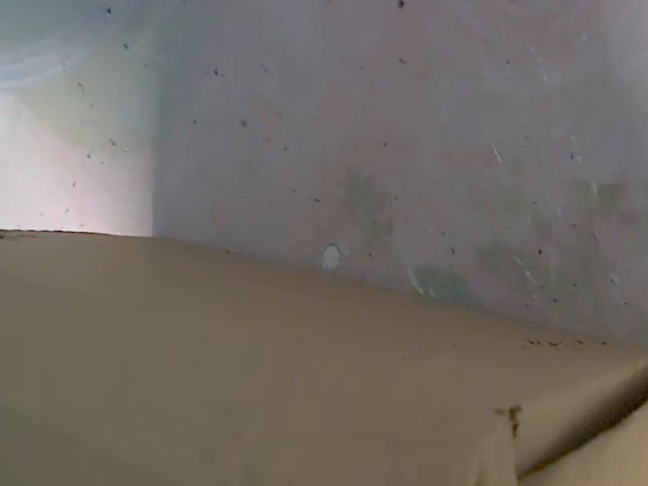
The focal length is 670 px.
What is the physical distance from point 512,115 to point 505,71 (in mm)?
16

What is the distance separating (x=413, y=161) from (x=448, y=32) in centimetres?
5.0

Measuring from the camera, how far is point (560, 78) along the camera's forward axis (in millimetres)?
248

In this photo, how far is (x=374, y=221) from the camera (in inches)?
11.90

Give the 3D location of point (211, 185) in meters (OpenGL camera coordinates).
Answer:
(-0.054, 0.025, -0.356)

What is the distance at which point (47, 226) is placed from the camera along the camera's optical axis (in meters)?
0.439

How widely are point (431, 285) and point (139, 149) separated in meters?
0.182

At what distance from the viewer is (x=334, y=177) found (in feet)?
1.024

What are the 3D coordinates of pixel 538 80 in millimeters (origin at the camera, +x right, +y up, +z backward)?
(83, 56, -253)

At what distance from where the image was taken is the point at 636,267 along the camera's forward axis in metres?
0.239

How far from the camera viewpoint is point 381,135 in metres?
0.295

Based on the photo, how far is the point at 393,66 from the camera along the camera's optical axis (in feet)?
0.943

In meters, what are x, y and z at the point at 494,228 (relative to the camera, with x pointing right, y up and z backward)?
(0.071, 0.004, -0.270)

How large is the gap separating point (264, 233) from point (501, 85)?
0.446ft

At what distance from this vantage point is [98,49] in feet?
1.274

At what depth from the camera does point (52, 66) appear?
0.411 metres
